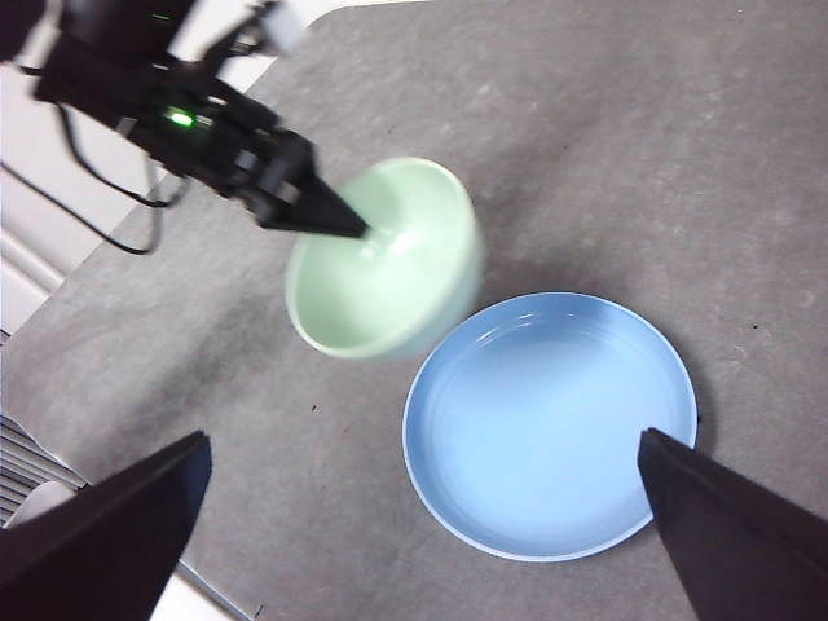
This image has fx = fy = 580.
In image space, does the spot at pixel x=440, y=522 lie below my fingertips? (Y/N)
Y.
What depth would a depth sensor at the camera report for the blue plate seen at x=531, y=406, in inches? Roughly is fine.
17 inches.
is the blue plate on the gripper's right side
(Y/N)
Y.
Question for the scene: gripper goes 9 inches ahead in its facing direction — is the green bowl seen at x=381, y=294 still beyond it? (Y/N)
Y.
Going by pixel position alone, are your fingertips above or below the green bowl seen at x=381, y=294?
Below.
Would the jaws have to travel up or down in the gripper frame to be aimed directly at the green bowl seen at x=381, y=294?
Down.
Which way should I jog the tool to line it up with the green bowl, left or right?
Left.
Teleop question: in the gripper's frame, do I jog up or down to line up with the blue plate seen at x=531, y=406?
Down.
